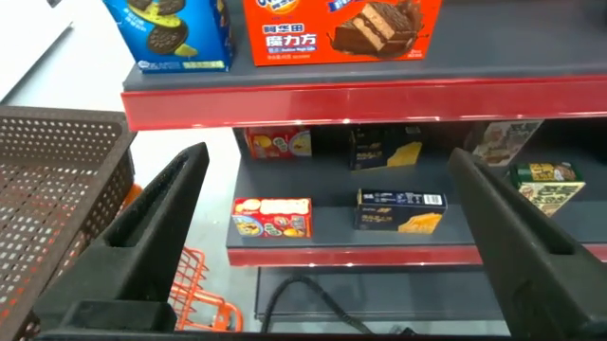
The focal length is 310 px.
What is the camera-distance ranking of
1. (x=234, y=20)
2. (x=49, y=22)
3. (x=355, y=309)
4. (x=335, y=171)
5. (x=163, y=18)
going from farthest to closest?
(x=49, y=22), (x=355, y=309), (x=335, y=171), (x=234, y=20), (x=163, y=18)

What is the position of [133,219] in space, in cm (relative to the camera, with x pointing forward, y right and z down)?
(9.1, -5.0, 1.2)

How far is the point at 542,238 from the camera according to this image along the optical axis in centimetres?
8.9

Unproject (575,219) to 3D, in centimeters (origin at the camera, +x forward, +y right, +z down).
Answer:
(68.6, 57.3, 9.1)

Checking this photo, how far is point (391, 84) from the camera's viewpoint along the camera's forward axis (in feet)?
0.989

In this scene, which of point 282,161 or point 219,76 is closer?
point 219,76

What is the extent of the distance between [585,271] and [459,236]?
64.8 cm

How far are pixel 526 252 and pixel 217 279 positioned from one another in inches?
47.14

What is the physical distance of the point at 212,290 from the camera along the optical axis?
1141 mm

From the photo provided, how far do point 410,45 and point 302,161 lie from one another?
0.518 metres

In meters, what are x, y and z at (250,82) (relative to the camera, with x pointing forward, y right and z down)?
(0.310, -0.055, -0.092)

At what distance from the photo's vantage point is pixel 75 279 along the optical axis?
7.3 cm

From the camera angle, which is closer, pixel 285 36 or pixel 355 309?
pixel 285 36

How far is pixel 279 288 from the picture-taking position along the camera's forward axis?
1047mm

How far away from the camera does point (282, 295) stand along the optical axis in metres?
1.052

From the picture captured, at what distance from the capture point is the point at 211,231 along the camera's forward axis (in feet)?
4.206

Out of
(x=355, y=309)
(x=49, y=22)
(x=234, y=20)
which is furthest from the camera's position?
(x=49, y=22)

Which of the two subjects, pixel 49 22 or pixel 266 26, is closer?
pixel 266 26

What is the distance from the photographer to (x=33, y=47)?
189.1 centimetres

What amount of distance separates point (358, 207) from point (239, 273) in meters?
0.706

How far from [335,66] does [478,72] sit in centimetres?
13.7

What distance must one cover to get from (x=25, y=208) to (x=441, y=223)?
2.331 feet

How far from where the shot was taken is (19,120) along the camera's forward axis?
402 millimetres
